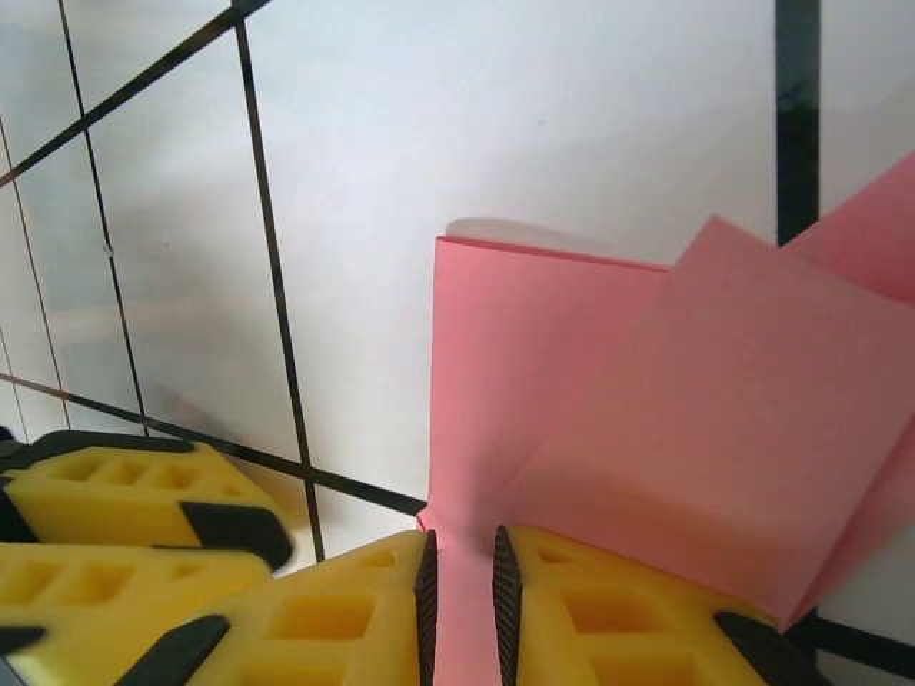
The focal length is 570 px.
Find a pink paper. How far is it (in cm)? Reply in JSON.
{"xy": [735, 429], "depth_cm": 6.5}
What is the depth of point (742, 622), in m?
0.060
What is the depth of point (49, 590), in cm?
9.8
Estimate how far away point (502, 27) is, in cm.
7.6
